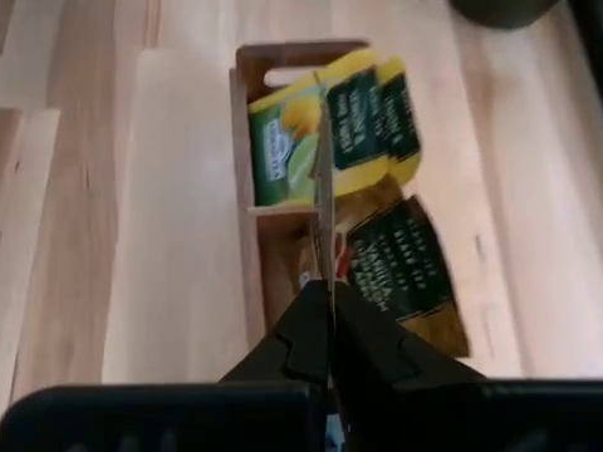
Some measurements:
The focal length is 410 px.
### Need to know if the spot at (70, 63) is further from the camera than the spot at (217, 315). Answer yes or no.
yes

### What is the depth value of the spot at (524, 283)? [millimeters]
240

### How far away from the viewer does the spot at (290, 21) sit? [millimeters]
290

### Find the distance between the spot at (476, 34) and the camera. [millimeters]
300

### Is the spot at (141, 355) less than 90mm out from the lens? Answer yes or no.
no

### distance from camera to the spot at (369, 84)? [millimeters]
184

